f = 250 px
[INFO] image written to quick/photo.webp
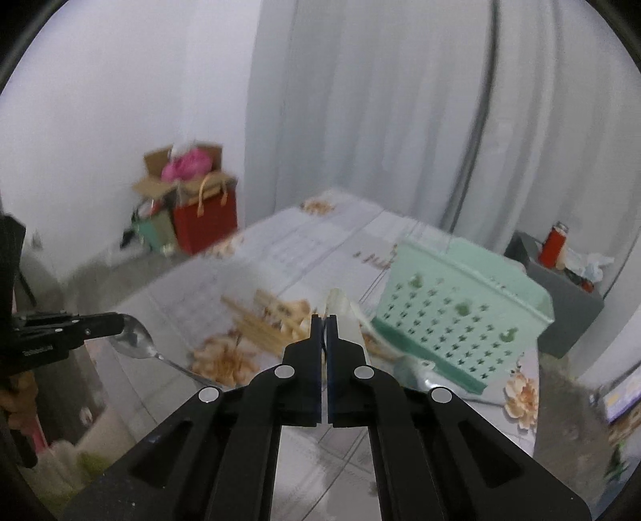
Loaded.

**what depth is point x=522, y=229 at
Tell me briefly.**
Depth: 935 millimeters.

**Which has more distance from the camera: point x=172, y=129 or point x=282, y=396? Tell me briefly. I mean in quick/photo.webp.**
That's point x=172, y=129.

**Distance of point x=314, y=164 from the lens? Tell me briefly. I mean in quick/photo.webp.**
1246 millimeters, roughly.

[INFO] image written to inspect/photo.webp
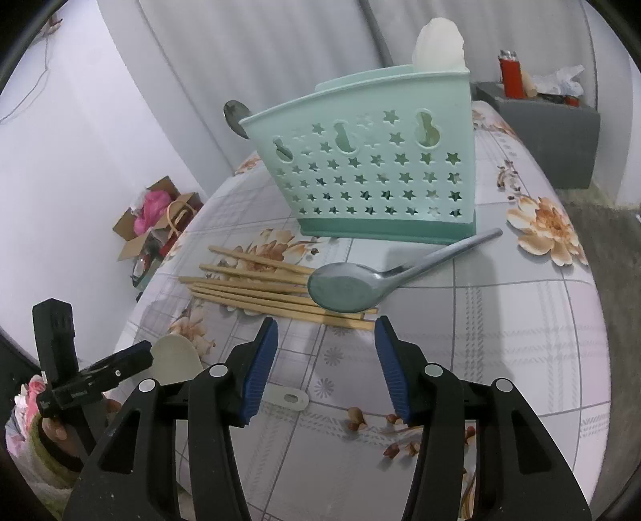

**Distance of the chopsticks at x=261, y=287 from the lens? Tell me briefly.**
Depth: 244 millimeters.

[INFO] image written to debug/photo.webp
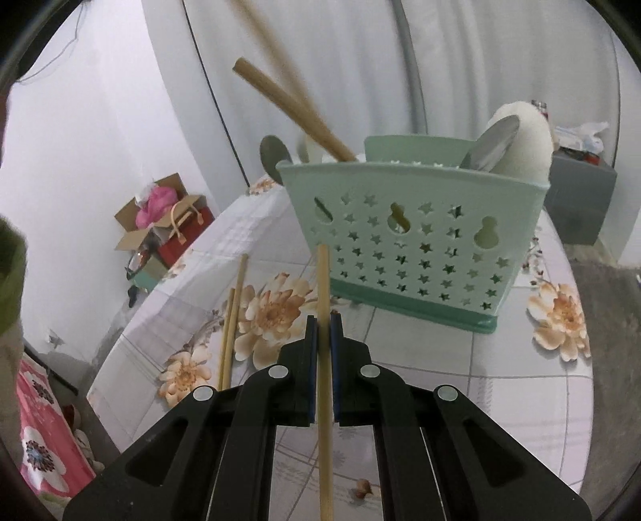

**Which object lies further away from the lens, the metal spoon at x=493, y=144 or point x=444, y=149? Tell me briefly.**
Point x=444, y=149 is further.

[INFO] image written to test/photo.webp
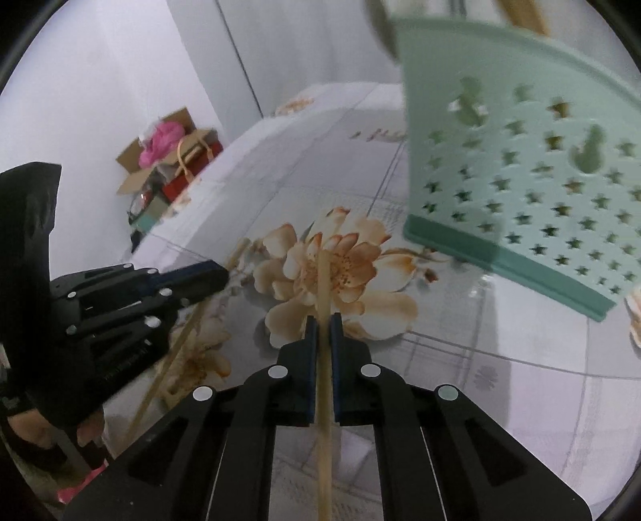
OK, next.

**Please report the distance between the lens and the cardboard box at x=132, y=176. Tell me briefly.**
Looks like 980 millimeters.

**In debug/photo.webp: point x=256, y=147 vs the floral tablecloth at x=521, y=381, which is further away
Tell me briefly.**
Point x=256, y=147 is deeper.

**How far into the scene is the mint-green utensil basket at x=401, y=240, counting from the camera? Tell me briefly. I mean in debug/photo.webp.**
Roughly 166 millimeters.

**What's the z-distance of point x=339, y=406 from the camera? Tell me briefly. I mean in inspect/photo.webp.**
It's about 146 millimeters away.

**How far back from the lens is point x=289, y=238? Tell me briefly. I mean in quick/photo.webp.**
It's about 475 millimeters away.

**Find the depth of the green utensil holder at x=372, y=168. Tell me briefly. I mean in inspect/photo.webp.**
Depth: 174 millimeters.

